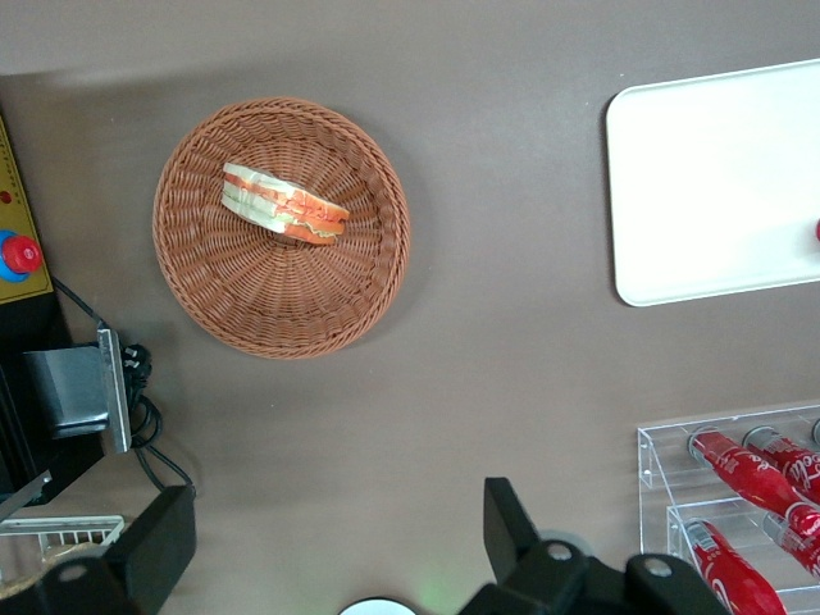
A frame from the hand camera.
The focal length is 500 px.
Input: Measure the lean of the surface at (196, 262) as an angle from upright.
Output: 39 degrees.
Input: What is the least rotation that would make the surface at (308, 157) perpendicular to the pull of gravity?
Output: 1 degree.
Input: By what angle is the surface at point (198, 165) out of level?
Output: 55 degrees.
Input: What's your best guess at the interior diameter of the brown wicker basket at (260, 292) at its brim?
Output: 277 mm.
